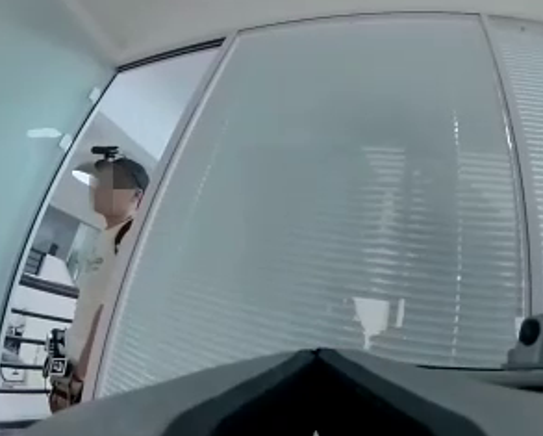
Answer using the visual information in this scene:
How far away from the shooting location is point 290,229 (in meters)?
0.745

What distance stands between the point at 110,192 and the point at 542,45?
1.810 m

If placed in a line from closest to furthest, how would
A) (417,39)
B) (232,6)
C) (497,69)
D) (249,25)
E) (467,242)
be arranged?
(467,242), (497,69), (417,39), (249,25), (232,6)

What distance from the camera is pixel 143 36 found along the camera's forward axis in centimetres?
177.6

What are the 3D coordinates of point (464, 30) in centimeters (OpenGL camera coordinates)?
(75.0, 77.2, -83.6)

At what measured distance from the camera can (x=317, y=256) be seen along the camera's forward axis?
684 mm

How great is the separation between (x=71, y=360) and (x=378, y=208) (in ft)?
3.705

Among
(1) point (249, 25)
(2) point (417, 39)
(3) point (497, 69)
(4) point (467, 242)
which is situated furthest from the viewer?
(1) point (249, 25)

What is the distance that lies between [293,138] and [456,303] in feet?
2.188

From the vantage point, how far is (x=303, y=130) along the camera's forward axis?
87.8cm

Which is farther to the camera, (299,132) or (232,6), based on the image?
(232,6)

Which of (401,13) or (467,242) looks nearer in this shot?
(467,242)

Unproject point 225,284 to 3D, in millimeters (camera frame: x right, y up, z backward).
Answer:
(-127, -179, -747)

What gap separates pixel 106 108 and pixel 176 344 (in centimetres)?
174.0

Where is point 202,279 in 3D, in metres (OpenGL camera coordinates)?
(-0.195, -0.171, -0.780)

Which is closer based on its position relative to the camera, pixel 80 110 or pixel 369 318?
pixel 369 318

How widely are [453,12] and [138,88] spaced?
6.008ft

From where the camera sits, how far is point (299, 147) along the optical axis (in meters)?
0.853

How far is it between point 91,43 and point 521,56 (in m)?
2.319

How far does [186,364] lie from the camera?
691 millimetres

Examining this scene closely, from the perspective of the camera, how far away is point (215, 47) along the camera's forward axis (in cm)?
139.8

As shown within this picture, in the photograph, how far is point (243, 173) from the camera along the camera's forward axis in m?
0.889

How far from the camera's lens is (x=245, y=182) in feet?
2.854
